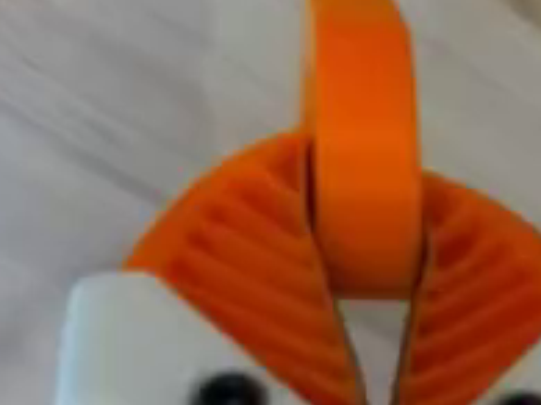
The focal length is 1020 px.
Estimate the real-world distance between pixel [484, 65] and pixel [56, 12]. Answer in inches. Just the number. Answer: 6.4
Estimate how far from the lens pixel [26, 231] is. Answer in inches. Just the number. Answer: 14.6
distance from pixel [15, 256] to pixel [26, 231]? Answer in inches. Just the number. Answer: 0.4
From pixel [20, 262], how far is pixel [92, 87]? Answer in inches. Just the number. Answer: 2.6
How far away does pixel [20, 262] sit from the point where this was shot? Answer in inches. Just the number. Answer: 14.6
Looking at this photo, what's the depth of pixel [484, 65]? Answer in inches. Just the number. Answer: 15.4
